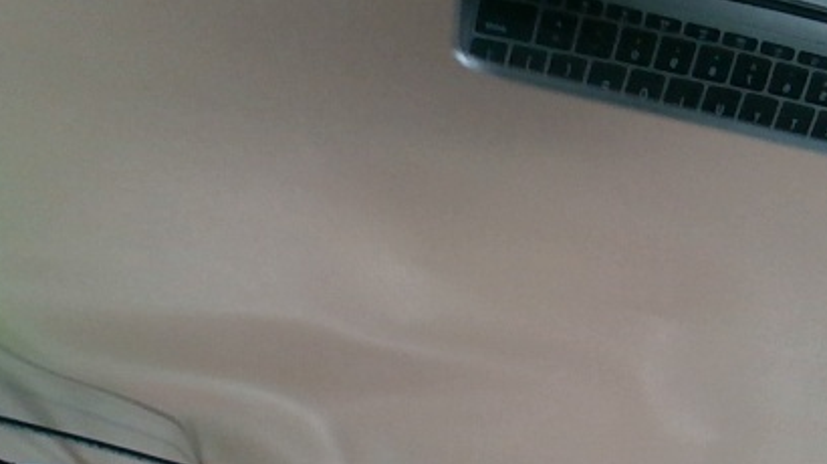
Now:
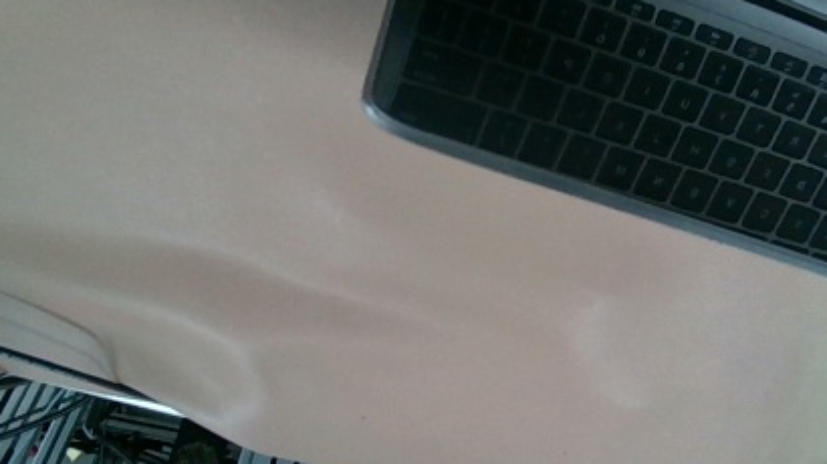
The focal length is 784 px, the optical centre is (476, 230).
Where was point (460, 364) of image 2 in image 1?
[534, 411]
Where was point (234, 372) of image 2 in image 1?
[313, 445]
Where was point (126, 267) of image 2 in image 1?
[206, 344]
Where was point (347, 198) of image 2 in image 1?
[412, 249]
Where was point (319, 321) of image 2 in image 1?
[393, 380]
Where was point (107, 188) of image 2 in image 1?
[188, 265]
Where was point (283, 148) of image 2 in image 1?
[349, 205]
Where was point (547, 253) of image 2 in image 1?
[607, 282]
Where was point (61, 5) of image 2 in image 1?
[144, 92]
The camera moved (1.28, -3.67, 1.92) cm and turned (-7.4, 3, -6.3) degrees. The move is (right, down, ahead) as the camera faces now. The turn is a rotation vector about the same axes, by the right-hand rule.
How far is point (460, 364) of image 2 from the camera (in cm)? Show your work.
Match in image 1: (534, 411)
Lens distortion: small
Corrected for the turn = (534, 411) rotated by (7.4, -3, 6.3) degrees = (478, 310)
Disparity in y = 310 - 364 = -54 px
Pixels from centre = 310 - 230 = 80 px
Depth = (focal length · move down - pixels from centre · move ahead) / disparity = (784 · (-3.67) - 80 · 1.92) / (-54) = (-2877.28 - 153.6) / (-54) = -3030.88 / (-54) = 56.1 cm
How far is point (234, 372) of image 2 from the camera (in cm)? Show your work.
Match in image 1: (313, 445)
Lens distortion: small
Corrected for the turn = (313, 445) rotated by (7.4, -3, 6.3) degrees = (257, 321)
Disparity in y = 321 - 372 = -51 px
Pixels from centre = 321 - 230 = 91 px
Depth = (focal length · move down - pixels from centre · move ahead) / disparity = (784 · (-3.67) - 91 · 1.92) / (-51) = (-2877.28 - 174.72) / (-51) = -3052 / (-51) = 59.8 cm
